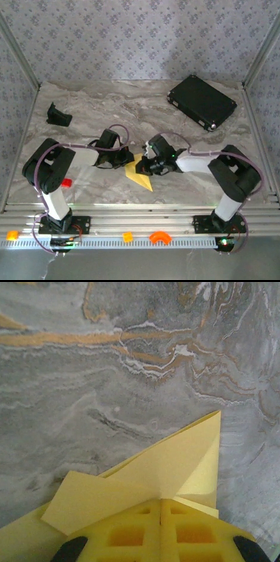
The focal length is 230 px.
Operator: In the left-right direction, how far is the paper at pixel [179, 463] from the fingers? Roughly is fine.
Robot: 8mm right
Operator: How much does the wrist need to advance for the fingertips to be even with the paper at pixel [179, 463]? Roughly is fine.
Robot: 10mm
